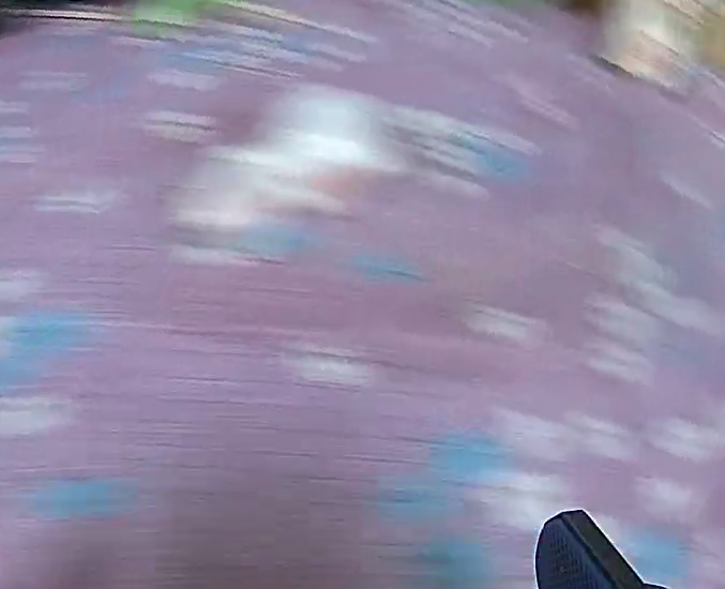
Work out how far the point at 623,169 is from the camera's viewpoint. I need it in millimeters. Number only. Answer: 414
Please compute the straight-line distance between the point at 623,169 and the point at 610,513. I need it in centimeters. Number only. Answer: 27.2
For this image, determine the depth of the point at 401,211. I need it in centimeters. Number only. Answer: 33.9
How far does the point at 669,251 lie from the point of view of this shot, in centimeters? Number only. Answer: 34.2
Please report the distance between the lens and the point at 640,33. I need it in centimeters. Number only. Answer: 54.7
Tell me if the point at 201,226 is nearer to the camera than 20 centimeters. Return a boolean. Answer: false
